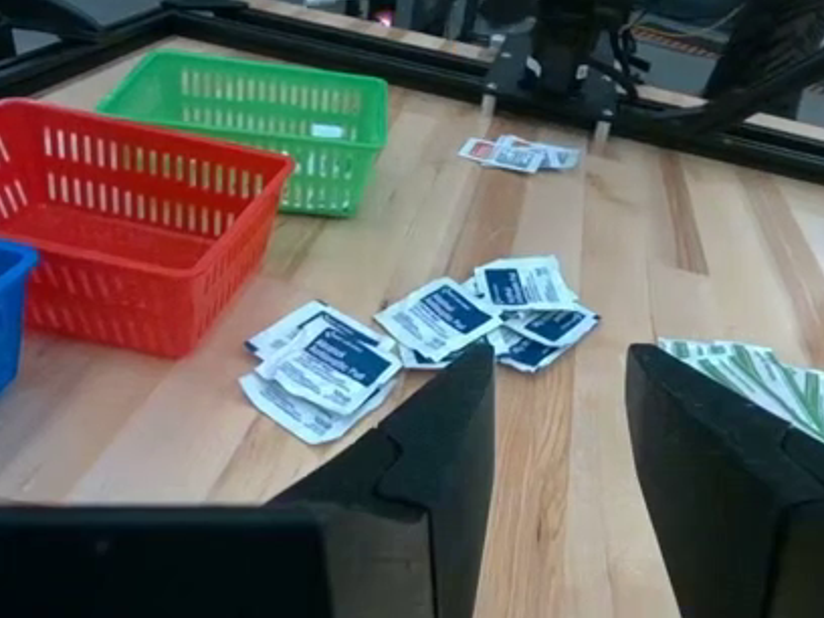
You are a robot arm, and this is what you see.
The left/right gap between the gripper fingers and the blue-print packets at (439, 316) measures 1.8in to the left.
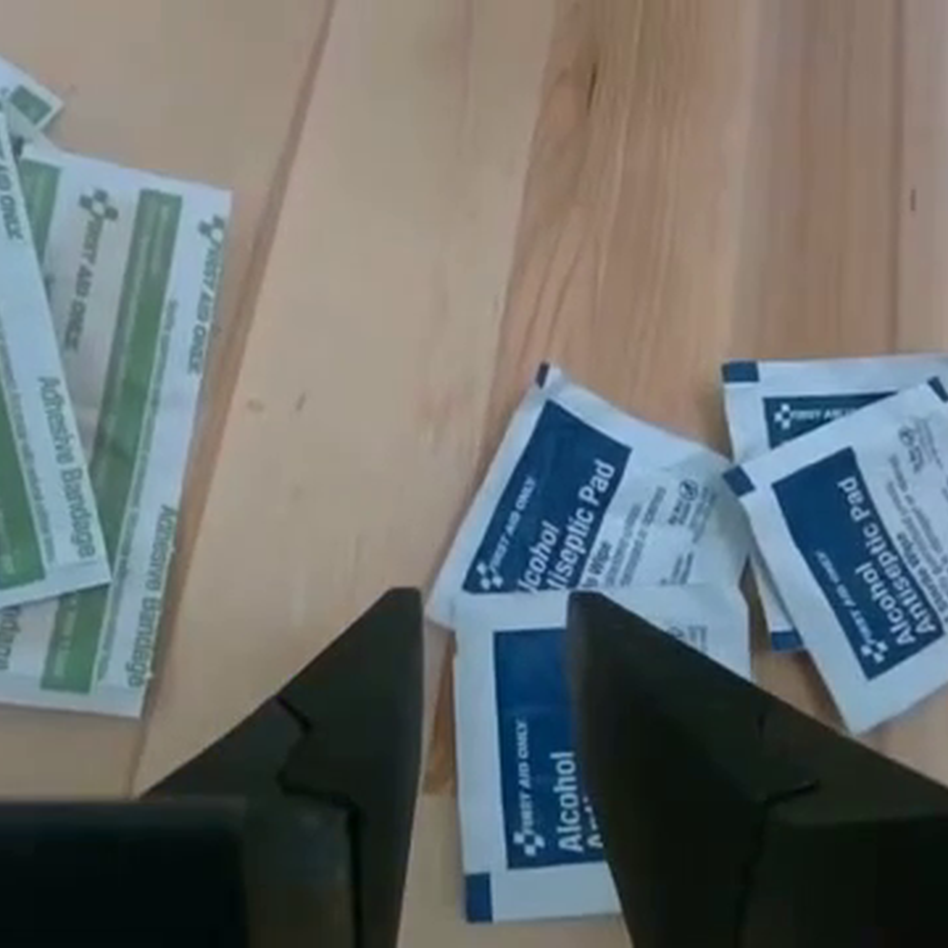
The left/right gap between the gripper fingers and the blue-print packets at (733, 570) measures 1.8in to the right.
